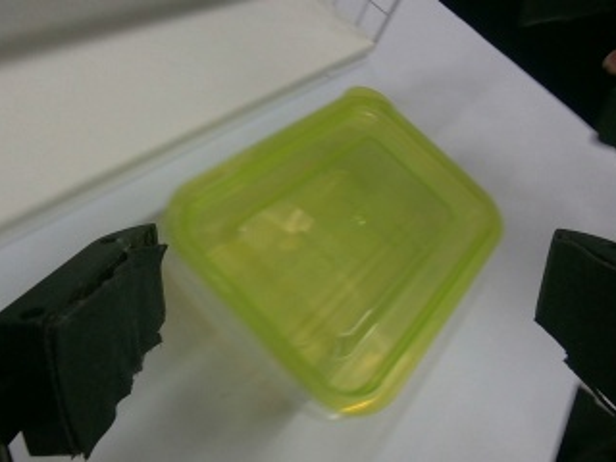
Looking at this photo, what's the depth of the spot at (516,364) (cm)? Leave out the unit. 23.9
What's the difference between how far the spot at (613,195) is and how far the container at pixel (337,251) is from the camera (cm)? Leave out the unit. 14.2
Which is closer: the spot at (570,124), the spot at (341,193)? spot at (341,193)
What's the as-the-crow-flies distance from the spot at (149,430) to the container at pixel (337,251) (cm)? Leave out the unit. 12.5
